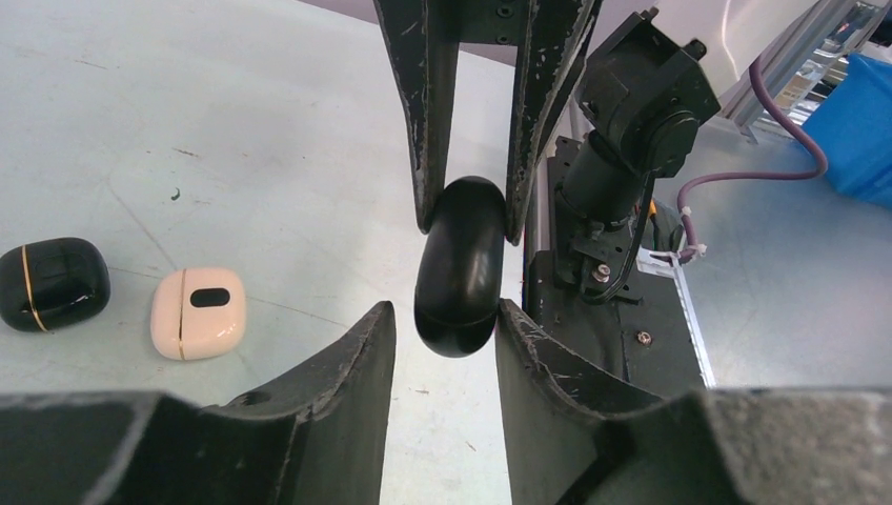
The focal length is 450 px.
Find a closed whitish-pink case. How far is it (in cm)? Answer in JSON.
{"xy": [198, 311], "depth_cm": 23.2}
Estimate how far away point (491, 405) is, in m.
0.26
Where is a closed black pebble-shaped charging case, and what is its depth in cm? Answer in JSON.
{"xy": [460, 264], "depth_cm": 12.7}
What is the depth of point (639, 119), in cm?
28.7
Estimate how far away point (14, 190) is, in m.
0.28
